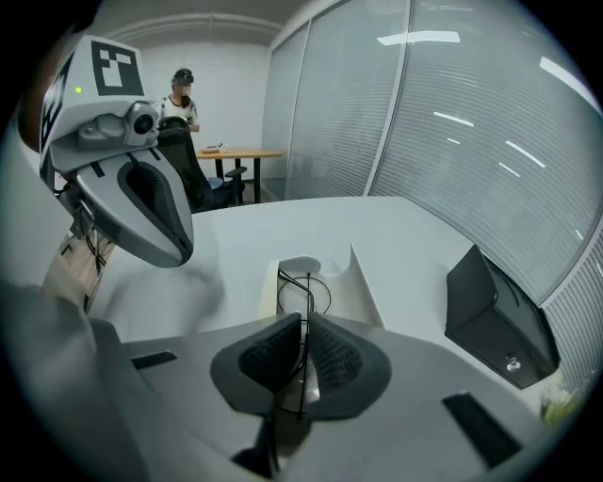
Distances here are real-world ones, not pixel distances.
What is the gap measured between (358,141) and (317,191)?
1.865ft

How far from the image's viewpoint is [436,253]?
0.27 m

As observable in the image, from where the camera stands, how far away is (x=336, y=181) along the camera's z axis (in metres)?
1.05

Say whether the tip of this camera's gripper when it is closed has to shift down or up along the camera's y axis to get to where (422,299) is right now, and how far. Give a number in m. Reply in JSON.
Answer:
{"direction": "down", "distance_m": 0.028}

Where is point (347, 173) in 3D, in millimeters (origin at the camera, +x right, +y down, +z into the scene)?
(306, -506, 948)

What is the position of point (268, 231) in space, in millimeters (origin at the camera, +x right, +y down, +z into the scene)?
(-61, -21, 235)

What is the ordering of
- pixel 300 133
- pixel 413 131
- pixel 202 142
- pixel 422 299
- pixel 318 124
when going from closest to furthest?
pixel 422 299 < pixel 413 131 < pixel 318 124 < pixel 300 133 < pixel 202 142

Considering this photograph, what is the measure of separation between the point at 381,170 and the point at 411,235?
611mm

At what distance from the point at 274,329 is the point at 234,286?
0.09m

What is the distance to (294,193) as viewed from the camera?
1.64m

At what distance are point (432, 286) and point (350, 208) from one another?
0.861 ft

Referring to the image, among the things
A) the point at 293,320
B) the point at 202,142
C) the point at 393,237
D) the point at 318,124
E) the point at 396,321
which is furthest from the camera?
the point at 202,142

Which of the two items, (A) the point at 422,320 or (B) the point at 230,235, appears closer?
(A) the point at 422,320

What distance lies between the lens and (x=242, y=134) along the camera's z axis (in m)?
1.99

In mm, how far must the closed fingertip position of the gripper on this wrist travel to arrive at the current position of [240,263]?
105

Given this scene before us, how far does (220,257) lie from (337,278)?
156 mm

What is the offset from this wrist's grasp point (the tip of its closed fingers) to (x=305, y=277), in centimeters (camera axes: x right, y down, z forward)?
(0.8, -1.4, 5.9)

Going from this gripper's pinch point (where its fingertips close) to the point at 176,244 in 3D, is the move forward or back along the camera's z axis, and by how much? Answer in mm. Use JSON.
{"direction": "back", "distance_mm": 18}

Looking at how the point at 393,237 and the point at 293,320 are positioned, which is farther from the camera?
the point at 393,237

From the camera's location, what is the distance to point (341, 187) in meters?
1.02

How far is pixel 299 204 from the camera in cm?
33.2

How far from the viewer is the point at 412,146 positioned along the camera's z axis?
1.779 ft

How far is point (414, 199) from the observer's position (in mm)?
619

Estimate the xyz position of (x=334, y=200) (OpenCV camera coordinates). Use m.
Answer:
(0.087, -0.126, 0.396)

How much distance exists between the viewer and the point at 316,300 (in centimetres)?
14.6

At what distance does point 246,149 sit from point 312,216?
5.412ft
